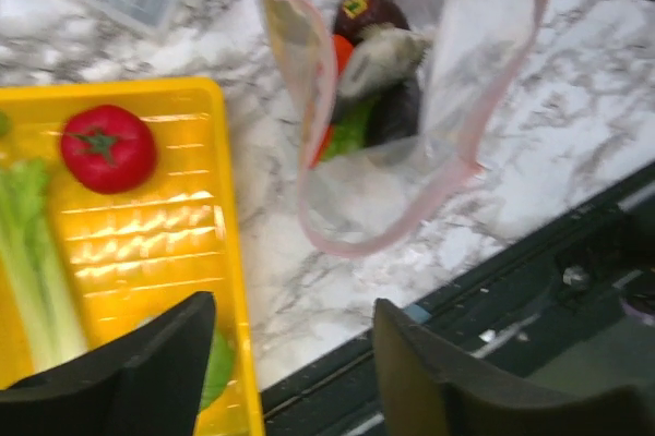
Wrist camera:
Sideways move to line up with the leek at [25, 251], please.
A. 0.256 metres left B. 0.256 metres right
A.

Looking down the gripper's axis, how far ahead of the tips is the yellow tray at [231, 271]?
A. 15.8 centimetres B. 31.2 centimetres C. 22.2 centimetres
A.

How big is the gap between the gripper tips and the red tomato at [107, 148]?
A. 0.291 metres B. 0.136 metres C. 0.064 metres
A.

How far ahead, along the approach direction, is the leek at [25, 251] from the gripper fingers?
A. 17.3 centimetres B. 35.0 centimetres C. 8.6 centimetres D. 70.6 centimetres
A.

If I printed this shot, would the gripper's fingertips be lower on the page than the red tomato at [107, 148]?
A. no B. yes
B.

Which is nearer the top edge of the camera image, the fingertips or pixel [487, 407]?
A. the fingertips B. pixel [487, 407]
A.

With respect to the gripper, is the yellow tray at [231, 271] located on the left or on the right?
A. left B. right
A.

